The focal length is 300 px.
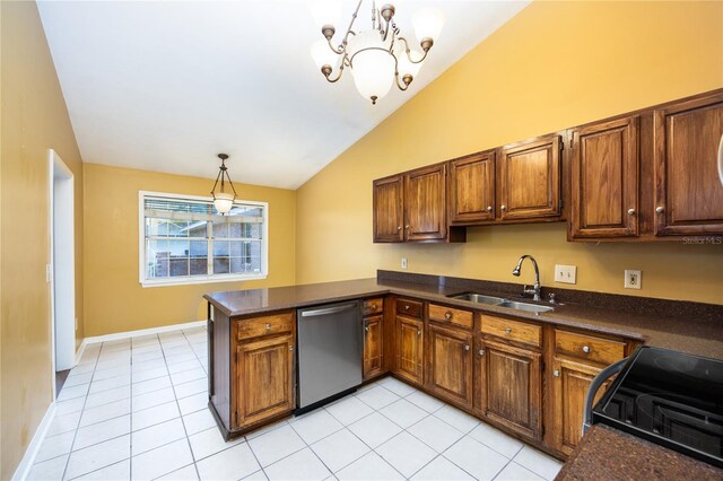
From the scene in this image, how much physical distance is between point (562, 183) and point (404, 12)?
5.78 ft

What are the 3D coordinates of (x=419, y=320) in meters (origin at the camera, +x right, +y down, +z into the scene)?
(0.51, 0.70, 2.60)

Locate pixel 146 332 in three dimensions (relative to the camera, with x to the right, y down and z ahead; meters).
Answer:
(-3.10, 1.33, 4.28)

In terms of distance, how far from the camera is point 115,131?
338 centimetres

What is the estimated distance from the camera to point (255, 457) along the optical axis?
1875 mm

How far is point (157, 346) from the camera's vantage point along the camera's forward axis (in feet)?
12.7

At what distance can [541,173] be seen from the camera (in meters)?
2.09

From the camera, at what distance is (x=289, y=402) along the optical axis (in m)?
2.23

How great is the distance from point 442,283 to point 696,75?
2.22 meters

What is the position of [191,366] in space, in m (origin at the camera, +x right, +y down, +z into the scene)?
(-1.86, 1.38, 3.25)

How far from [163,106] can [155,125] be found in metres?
0.41

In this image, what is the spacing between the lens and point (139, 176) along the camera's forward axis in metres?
4.24

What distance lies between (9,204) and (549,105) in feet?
11.7

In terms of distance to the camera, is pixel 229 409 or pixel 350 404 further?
pixel 350 404

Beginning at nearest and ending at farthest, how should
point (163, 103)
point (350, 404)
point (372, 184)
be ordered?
1. point (350, 404)
2. point (163, 103)
3. point (372, 184)

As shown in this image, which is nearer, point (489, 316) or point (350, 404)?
point (489, 316)

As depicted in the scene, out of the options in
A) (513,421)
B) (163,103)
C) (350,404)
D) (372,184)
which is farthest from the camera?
(372,184)

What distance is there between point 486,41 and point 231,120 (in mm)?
2748

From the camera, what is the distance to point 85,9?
208 centimetres

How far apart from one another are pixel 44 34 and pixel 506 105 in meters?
3.63

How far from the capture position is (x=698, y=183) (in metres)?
1.48

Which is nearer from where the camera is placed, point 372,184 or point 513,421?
point 513,421

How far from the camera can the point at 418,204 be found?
294 centimetres
